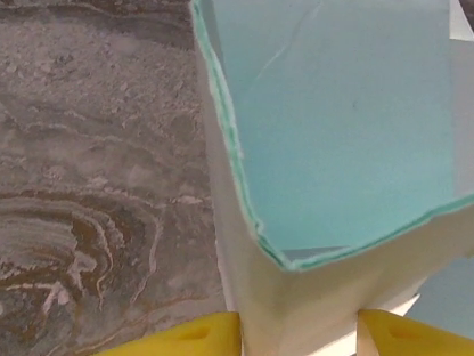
> Tell me whether the pale light-blue card paper box seen at (351, 188) is above or below the gripper axis in the wrist view, and how far. Report lengths in centimetres.
4.0 up
> lateral delta fingertips to the pale light-blue card paper box seen at (351, 188)
Report lengths in centimetres.
0.8 right
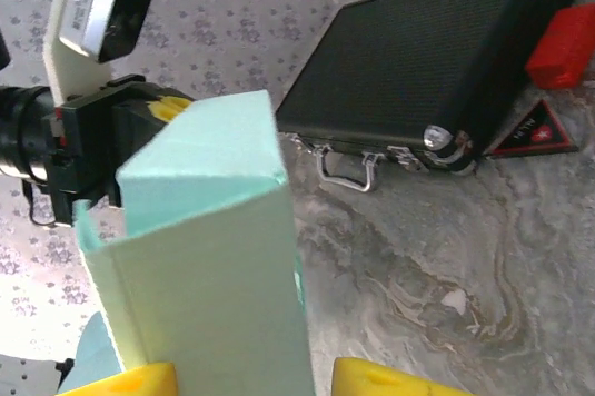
> Tell me whether the black case seen at (413, 77) is above or below the gripper axis in the wrist view, and how far. Report lengths in centimetres.
1.6 up
> lateral delta fingertips to the red block seen at (566, 48)
Report lengths in centimetres.
25.2 right
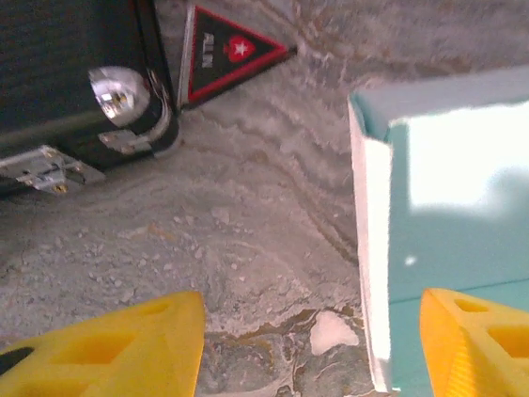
> Tell me whether the triangular sticker seen at (224, 53) is above or below the gripper axis in the wrist view, and how far. Report lengths in centimetres.
4.4 up
> lateral delta fingertips to the black case seen at (78, 15)
Report lengths in centimetres.
8.7 left
